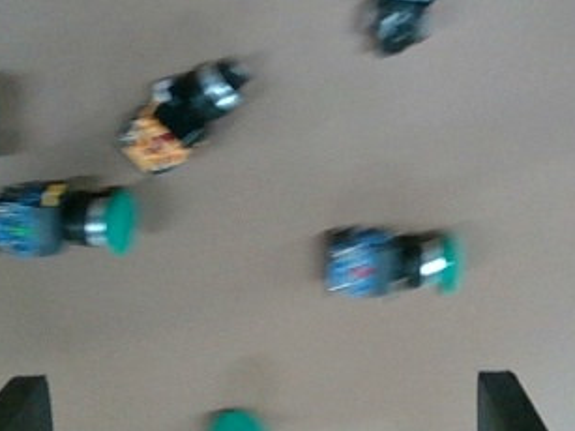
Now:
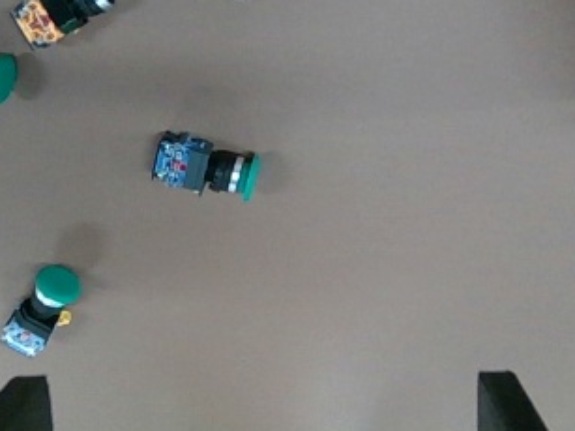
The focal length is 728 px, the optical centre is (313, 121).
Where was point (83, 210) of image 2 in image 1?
[247, 344]
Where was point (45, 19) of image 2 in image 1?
[161, 140]
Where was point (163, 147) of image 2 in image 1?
[335, 254]
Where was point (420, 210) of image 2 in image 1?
out of view
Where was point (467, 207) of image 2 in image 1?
out of view
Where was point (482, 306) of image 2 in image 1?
out of view
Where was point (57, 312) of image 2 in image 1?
out of view
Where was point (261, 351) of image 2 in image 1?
out of view
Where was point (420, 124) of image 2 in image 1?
out of view
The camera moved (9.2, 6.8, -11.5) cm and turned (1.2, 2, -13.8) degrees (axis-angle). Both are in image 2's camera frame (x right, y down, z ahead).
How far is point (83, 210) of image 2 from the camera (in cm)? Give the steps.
In image 1: (247, 344)
Lens distortion: small
Without the rotation = (247, 344) rotated by (-1.2, -2, 13.8) degrees = (167, 336)
Parallax in y = 336 - 210 = 126 px
Pixels from centre = 336 - 121 = 215 px
Depth = (focal length * move down - pixels from centre * move ahead) / parallax = (728 * 6.8 - 215 * (-11.5)) / 126 = (4950.4 - (-2472.5)) / 126 = 7422.9 / 126 = 58.9 cm
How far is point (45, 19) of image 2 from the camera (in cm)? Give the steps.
In image 1: (161, 140)
Lens distortion: small
Without the rotation = (161, 140) rotated by (-1.2, -2, 13.8) degrees = (132, 115)
Parallax in y = 115 - 19 = 96 px
Pixels from centre = 115 - 121 = -6 px
Depth = (focal length * move down - pixels from centre * move ahead) / parallax = (728 * 6.8 - (-6) * (-11.5)) / 96 = (4950.4 - 69) / 96 = 4881.4 / 96 = 50.8 cm
